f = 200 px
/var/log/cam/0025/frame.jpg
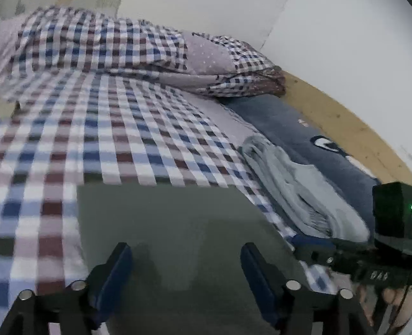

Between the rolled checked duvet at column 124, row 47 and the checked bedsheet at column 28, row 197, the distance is 0.613 m.
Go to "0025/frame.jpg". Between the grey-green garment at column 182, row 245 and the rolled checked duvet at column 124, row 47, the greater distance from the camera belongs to the rolled checked duvet.
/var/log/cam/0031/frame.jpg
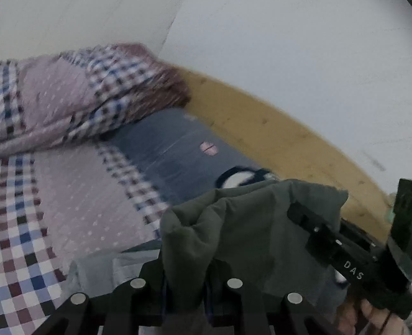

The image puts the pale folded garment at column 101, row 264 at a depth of 0.246 m.
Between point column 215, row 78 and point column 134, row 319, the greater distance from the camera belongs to point column 215, row 78.
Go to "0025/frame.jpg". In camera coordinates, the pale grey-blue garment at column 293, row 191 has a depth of 0.382 m.
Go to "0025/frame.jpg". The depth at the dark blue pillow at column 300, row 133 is 0.772 m.
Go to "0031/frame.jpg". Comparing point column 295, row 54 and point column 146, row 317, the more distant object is point column 295, row 54.
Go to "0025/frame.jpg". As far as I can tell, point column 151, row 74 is 0.645 m from the camera.
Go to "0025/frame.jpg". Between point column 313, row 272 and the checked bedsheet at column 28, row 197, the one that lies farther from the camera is point column 313, row 272.
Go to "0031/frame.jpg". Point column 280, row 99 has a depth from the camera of 0.718 m.
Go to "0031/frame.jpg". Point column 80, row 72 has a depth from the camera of 0.488 m.
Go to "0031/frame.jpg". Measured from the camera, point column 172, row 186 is 0.571 m away.
